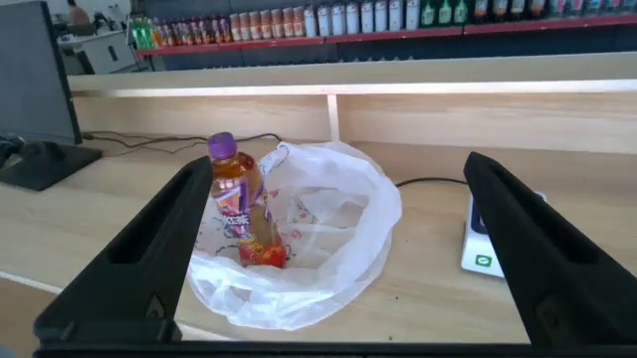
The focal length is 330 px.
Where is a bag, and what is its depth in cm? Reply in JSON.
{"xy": [347, 219], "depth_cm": 51.9}
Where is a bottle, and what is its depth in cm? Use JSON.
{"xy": [236, 203], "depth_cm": 33.4}
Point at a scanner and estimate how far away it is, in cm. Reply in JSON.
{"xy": [481, 253], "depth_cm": 38.4}
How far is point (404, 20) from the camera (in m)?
1.93
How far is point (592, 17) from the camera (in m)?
1.60
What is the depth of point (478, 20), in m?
1.80
